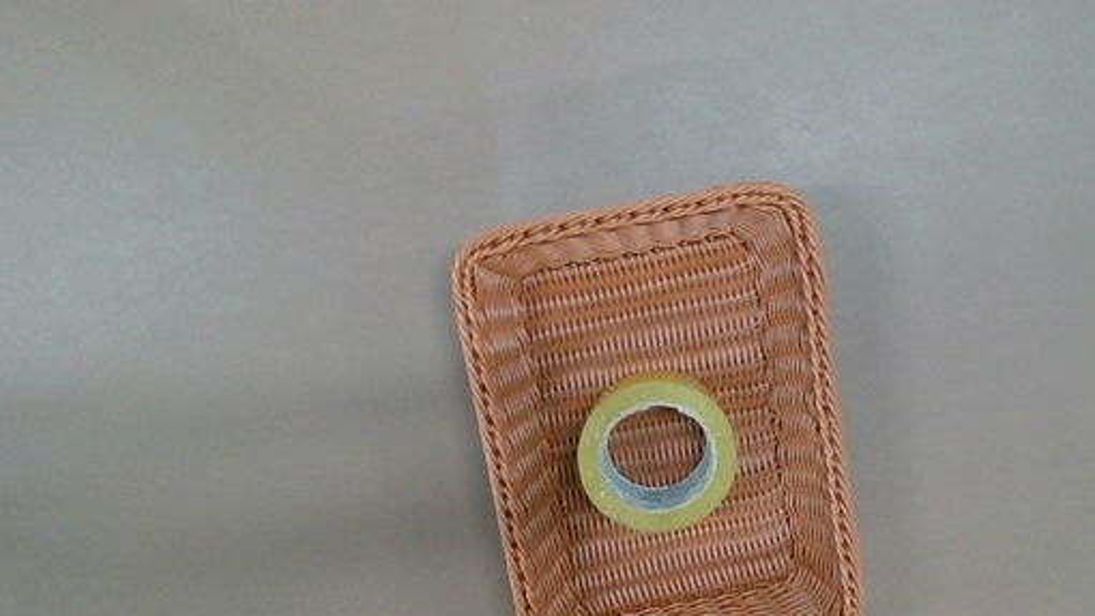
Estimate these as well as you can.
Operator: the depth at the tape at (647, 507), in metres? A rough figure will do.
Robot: 0.59 metres.
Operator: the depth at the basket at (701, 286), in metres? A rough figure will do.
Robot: 0.61 metres.
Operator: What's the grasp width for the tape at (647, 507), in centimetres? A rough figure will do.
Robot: 11 centimetres.
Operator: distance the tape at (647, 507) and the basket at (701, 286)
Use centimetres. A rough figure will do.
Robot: 16 centimetres.
